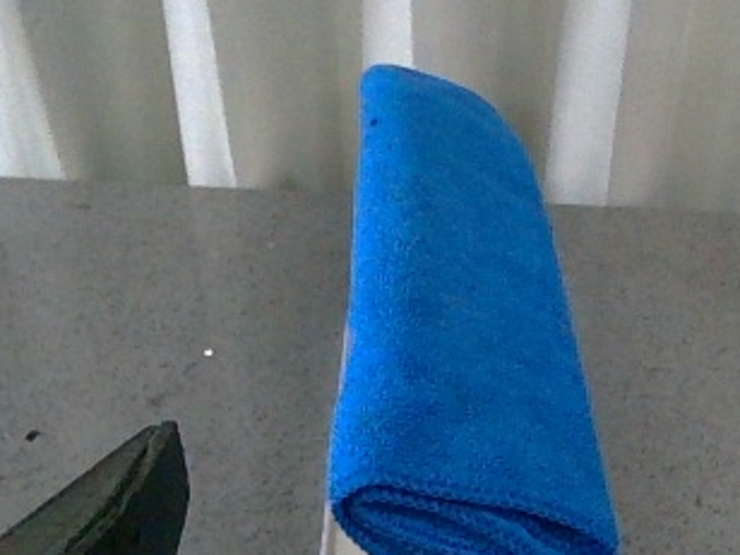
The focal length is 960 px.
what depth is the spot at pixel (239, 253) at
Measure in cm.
67.6 cm
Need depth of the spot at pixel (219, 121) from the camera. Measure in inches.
28.4 in
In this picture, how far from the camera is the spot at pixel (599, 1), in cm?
63.7 cm
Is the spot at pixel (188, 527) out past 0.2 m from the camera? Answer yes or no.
yes
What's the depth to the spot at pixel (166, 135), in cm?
78.6 cm
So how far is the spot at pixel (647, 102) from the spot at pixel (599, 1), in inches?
3.4 in
